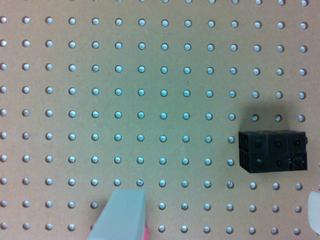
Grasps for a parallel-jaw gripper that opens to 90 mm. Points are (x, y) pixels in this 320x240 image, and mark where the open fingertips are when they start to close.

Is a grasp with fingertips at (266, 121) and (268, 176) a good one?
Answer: Yes

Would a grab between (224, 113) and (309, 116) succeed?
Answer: No

